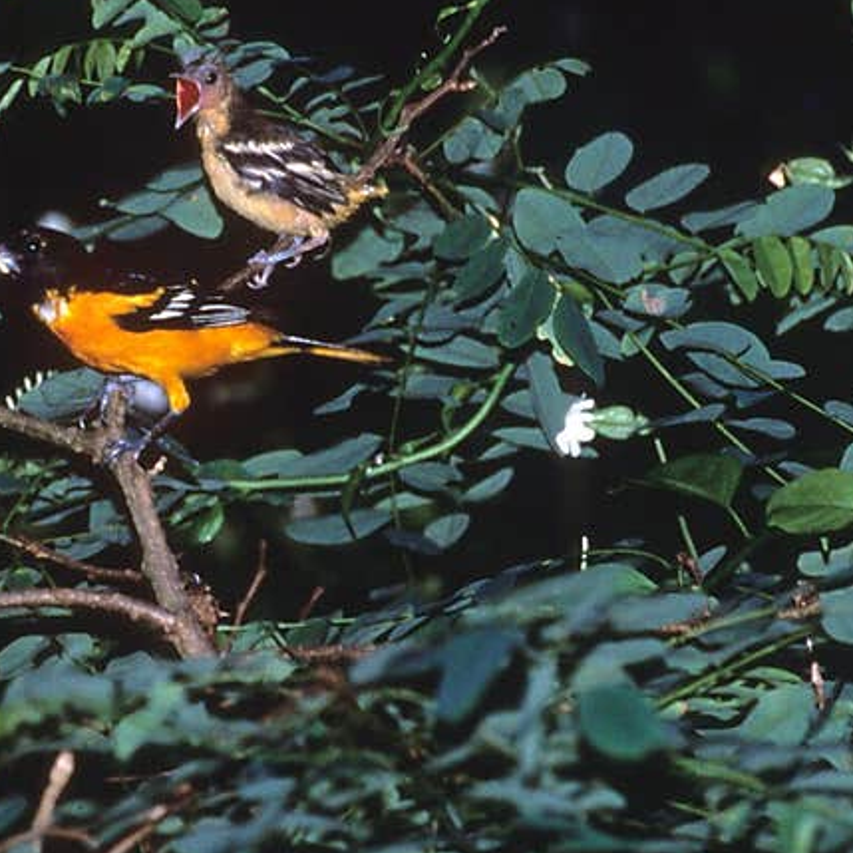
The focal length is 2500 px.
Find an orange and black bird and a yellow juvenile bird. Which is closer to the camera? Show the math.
Orange and black bird: at (142, 323), depth ≈ 123.5 cm
Yellow juvenile bird: at (265, 168), depth ≈ 108.8 cm
Depths: 108.8 < 123.5
Closer to the camera: yellow juvenile bird
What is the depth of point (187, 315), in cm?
124.5
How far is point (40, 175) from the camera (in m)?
1.625
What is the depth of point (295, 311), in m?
1.295
